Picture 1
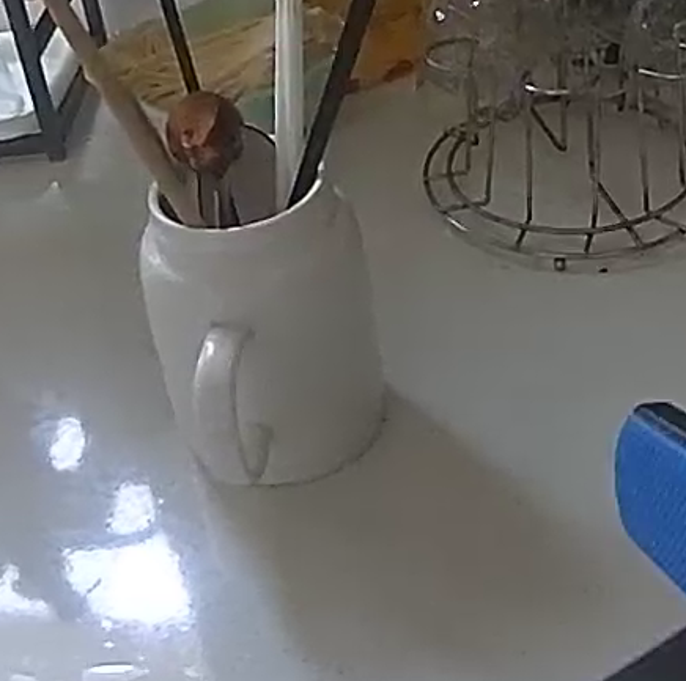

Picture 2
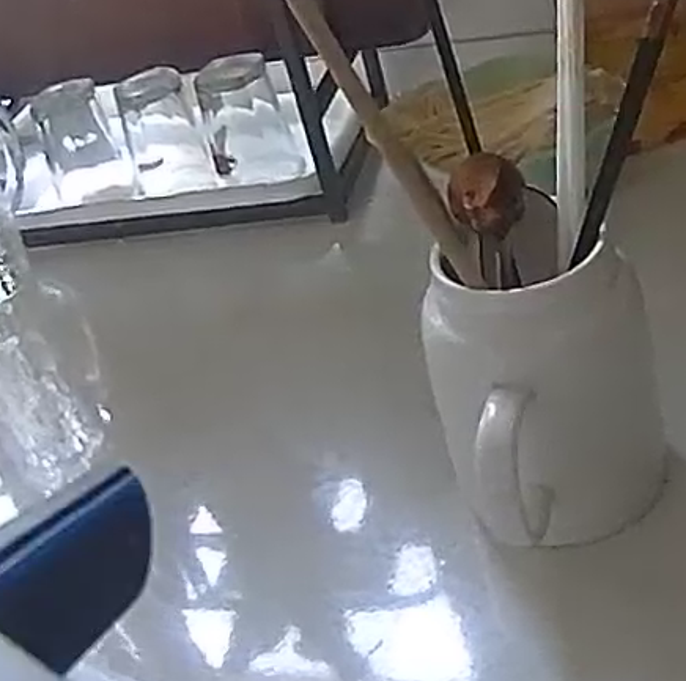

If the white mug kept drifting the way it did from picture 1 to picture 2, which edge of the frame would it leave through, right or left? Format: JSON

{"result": "right"}

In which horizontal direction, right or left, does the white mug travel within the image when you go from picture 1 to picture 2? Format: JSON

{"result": "right"}

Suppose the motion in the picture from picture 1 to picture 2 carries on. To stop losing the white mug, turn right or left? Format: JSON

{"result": "right"}

